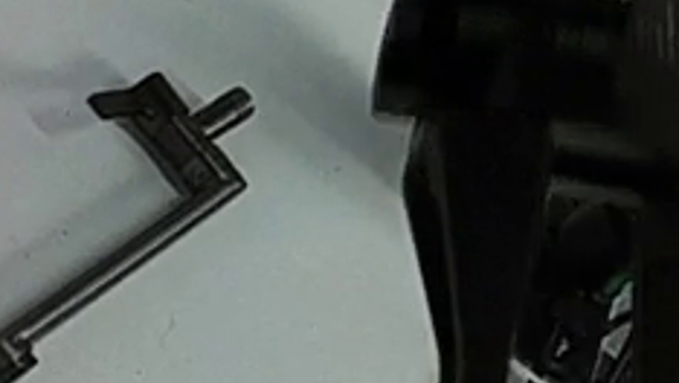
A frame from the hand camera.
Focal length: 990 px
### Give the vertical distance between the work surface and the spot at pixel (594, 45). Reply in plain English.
It's 344 millimeters up.

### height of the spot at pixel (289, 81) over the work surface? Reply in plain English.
Its height is 0 millimeters.

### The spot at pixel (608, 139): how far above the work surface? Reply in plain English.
It's 332 millimeters up.

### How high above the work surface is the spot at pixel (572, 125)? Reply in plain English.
Its height is 331 millimeters.

